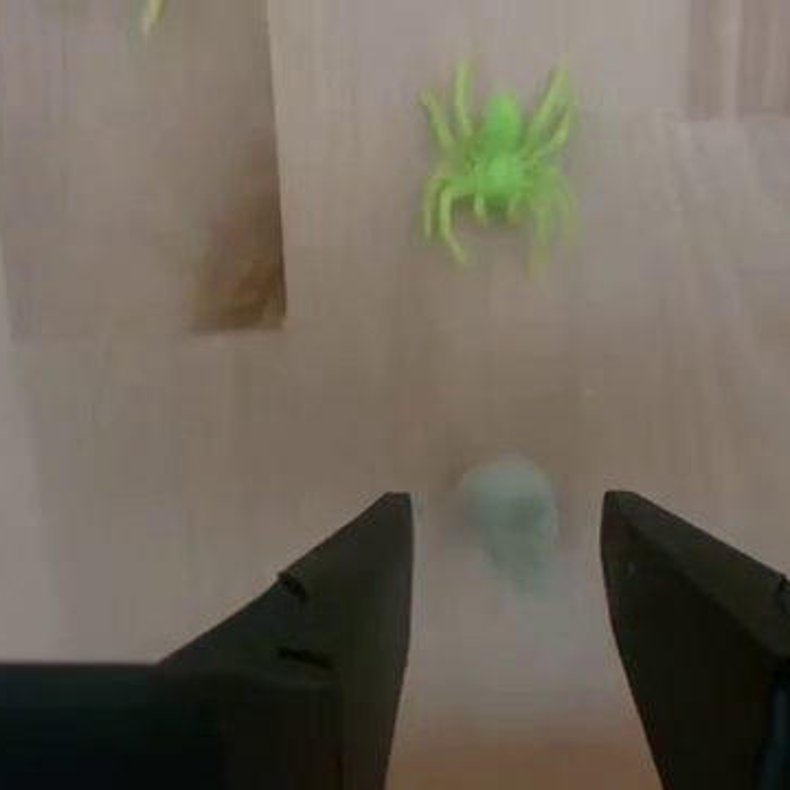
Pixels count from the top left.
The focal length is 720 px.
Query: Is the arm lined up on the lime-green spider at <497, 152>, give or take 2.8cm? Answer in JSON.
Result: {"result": false}
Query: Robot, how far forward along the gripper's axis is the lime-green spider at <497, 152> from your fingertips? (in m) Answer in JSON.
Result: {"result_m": 0.029}
